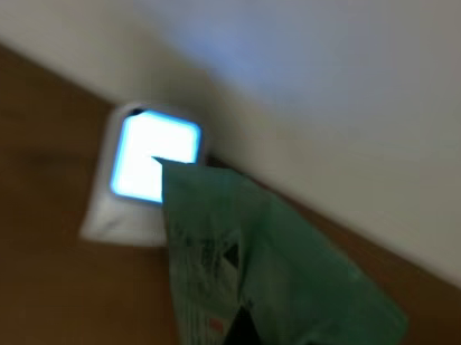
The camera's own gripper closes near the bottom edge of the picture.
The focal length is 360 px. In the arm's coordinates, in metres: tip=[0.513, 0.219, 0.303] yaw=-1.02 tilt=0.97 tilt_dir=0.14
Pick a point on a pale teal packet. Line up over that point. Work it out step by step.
Pale teal packet: pixel (314, 303)
Going straight down, the gripper lands at: (272, 328)
Error right in the image ≈ -0.003 m
Error up in the image ≈ 0.004 m
Image right, in the arm's axes = (cos(yaw), sin(yaw)) = (cos(-1.02), sin(-1.02)) = (0.523, -0.852)
Image up, in the arm's axes = (-sin(yaw), cos(yaw)) = (0.852, 0.523)
Move = error right × image right + error up × image up = -0.003 × (0.523, -0.852) + 0.004 × (0.852, 0.523) = (0.002, 0.005) m
Goal = tip + move = (0.513, 0.219) + (0.002, 0.005) = (0.515, 0.224) m
Length of the move = √(0.002² + 0.005²) = 0.005 m
Already lined up (within 0.02 m)? 0.005 < 0.02, so yes
